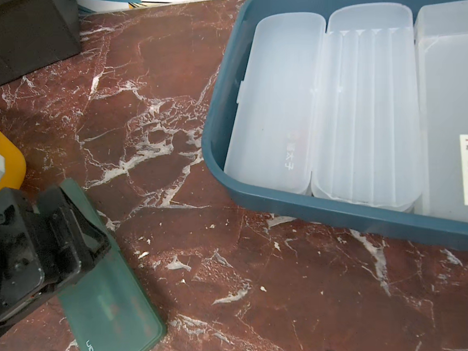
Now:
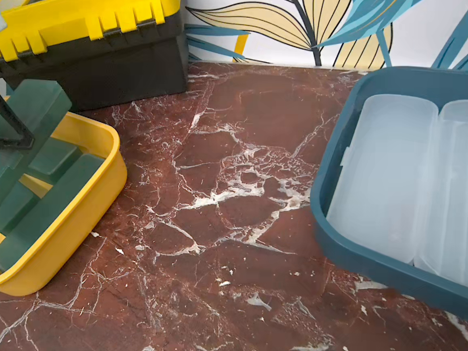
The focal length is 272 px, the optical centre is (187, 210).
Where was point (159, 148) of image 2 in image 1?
[59, 125]
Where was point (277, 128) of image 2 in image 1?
[180, 75]
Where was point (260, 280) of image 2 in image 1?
[178, 242]
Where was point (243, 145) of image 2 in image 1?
[147, 101]
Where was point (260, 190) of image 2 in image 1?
[169, 147]
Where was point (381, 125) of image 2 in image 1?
[273, 50]
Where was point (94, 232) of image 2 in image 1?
hidden
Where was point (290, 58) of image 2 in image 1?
out of view
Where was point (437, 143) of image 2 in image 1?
[326, 59]
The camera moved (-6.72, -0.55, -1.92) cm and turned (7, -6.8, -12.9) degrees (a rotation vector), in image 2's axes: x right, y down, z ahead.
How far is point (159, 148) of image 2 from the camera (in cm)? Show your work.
In image 1: (59, 125)
Lens distortion: small, but non-square pixels can throw off triangulation
Estimated depth ≈ 44.8 cm
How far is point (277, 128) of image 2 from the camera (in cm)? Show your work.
In image 1: (180, 75)
Lens distortion: small, but non-square pixels can throw off triangulation
Estimated depth ≈ 41.4 cm
